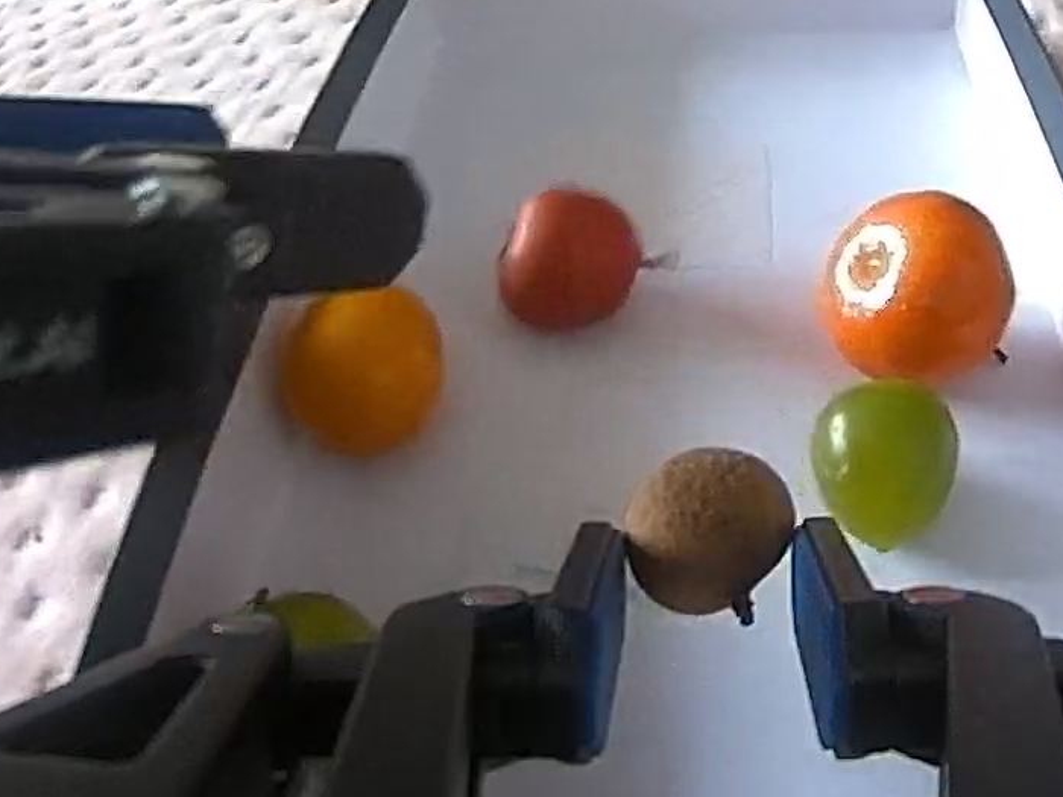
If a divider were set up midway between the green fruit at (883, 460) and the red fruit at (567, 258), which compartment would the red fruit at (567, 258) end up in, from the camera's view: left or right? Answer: left
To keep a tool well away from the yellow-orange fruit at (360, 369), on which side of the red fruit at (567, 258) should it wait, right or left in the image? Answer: right
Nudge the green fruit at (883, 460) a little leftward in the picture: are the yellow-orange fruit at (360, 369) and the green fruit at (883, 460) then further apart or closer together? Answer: closer together
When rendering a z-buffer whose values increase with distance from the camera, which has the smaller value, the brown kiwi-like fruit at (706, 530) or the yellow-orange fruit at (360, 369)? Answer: the brown kiwi-like fruit
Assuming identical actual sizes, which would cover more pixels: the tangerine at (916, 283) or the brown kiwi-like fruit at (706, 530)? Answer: the brown kiwi-like fruit
